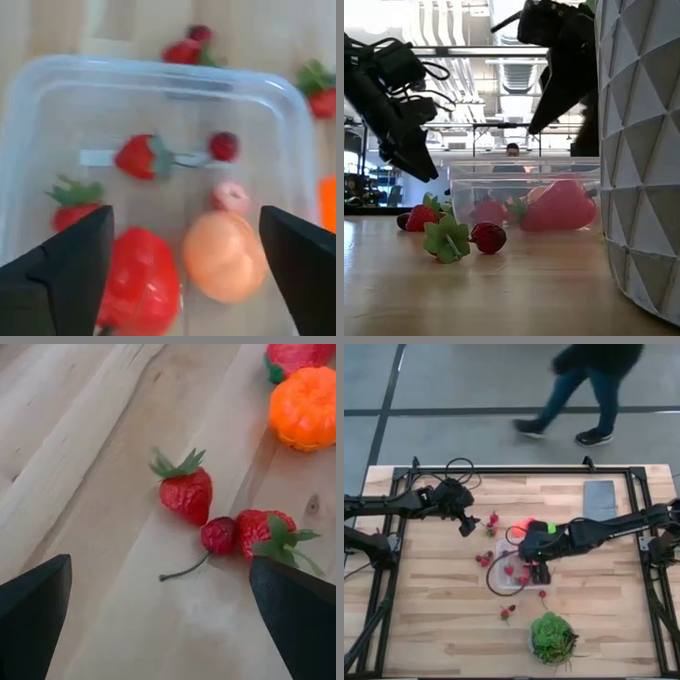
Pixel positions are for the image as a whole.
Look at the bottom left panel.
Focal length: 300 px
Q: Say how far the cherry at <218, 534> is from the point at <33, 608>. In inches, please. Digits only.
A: 4.8
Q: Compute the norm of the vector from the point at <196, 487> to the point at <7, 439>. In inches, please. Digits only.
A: 5.2
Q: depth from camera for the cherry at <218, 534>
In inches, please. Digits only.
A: 6.9
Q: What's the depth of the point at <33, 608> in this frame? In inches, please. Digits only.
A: 2.8
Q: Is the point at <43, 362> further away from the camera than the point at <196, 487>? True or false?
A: true
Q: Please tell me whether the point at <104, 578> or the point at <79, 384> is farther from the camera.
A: point at <79, 384>
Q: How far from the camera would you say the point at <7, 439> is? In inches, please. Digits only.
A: 7.7
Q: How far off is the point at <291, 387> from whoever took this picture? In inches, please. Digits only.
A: 7.8
